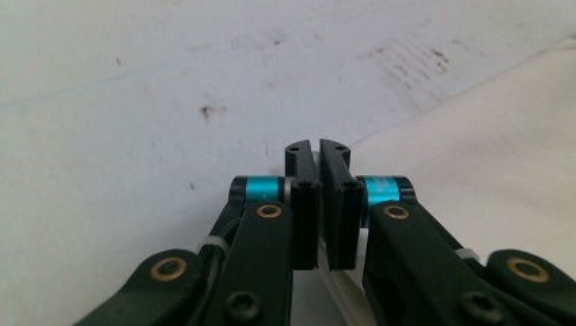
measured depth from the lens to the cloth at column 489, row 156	16.9 cm
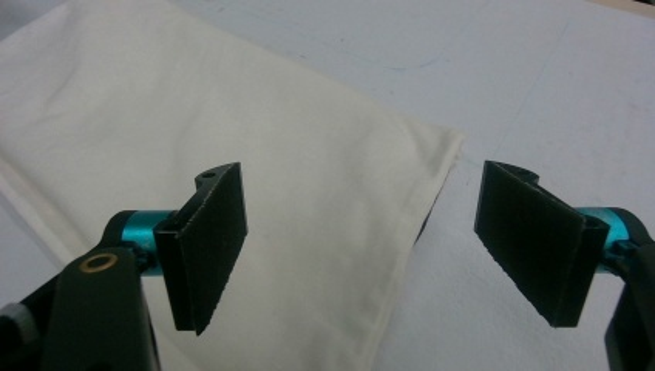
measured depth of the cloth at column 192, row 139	21.0 cm
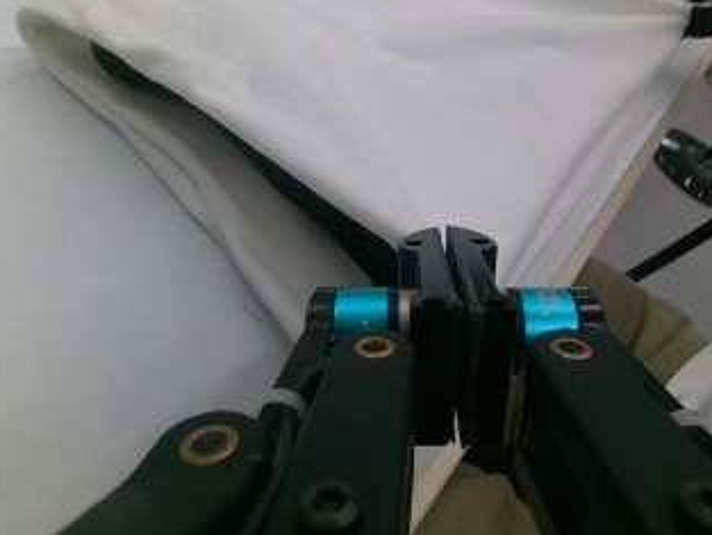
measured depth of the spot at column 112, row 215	18.4 cm
